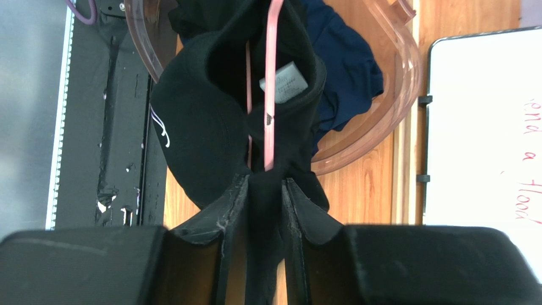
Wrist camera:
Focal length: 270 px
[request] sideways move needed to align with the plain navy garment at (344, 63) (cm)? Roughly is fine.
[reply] 13 to the right
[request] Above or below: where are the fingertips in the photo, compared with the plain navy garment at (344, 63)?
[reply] below
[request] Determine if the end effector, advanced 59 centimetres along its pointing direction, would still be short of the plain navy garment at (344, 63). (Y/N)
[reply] N
